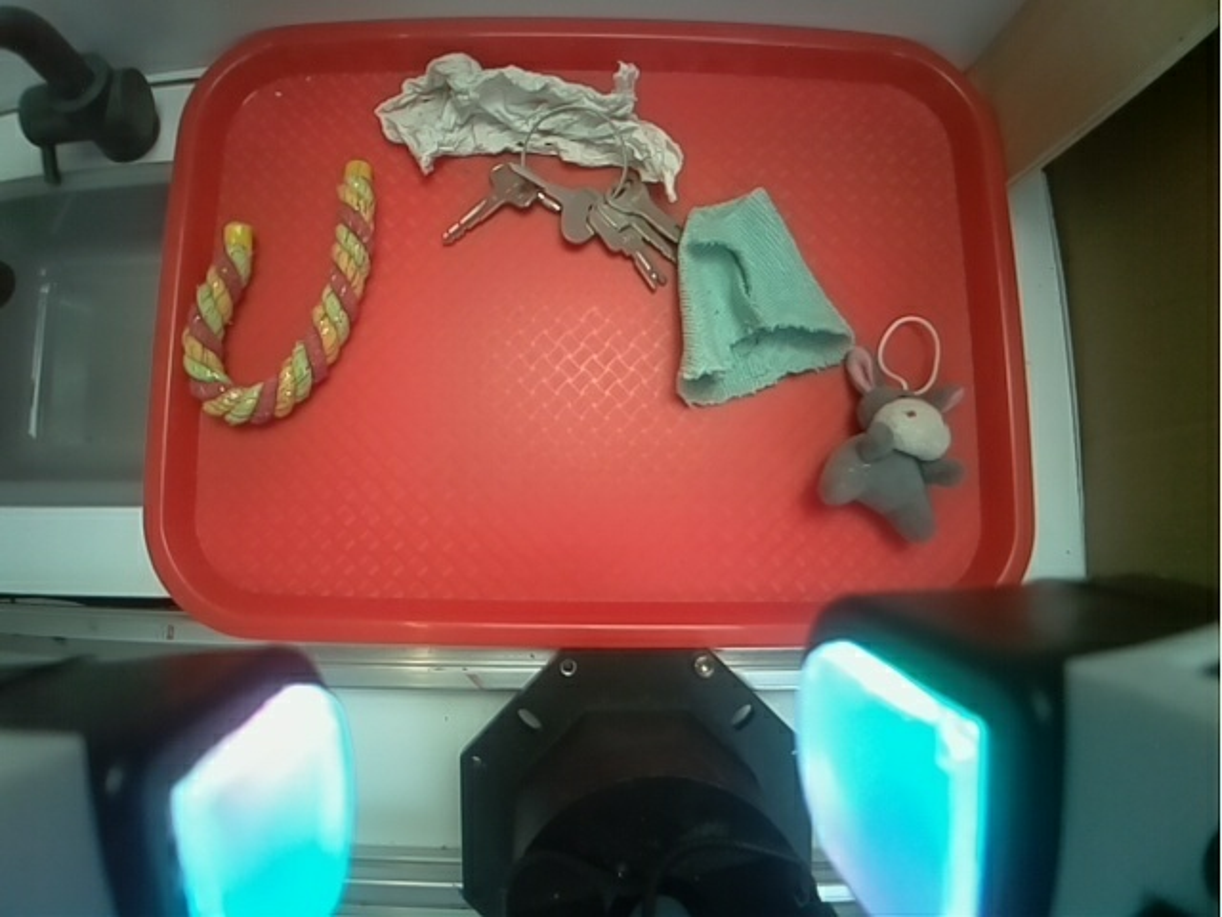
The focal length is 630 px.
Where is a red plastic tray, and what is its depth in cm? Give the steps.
Location: (573, 554)
Edge pixels: (159, 333), (1018, 333)
Size in the image = 1018 - 159 = 859 px
Real size ~ 40.2 cm
Depth = focal length * real size / size in the image = 630 * 40.2 / 859 = 29.5 cm
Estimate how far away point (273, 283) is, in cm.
29.5
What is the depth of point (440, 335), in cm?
29.5
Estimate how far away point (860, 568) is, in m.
0.291
